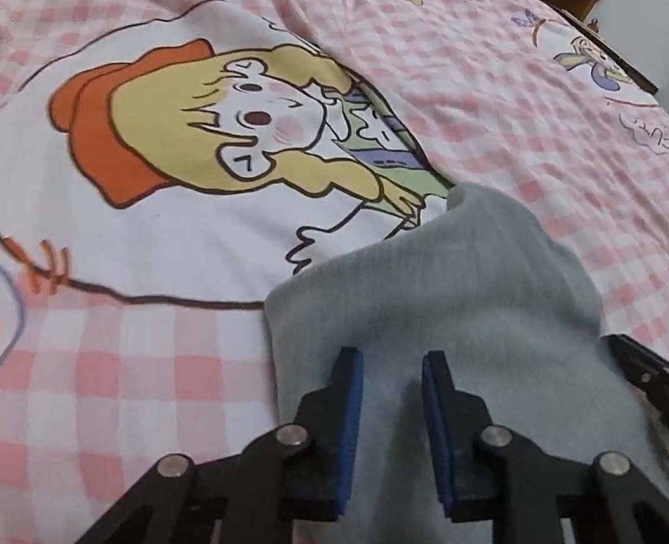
<question>Which sits further from the lens, point column 505, row 292 or point column 373, row 208?</question>
<answer>point column 373, row 208</answer>
<question>What is the Euclidean distance between point column 112, row 282 and point column 505, row 292, in centimeters? Digits only.</question>
<answer>15.4</answer>
<question>What depth would a depth sensor at the camera report for point column 438, row 260, in centimeters? Digits only.</question>
<answer>13.2</answer>
<question>How much is the distance from point column 373, row 208 to point column 56, row 220, in centimeters? Digits only.</question>
<answer>16.0</answer>
<question>Can you see whether point column 570, row 299 or point column 295, row 292 is farther from the camera?</question>
<answer>point column 570, row 299</answer>
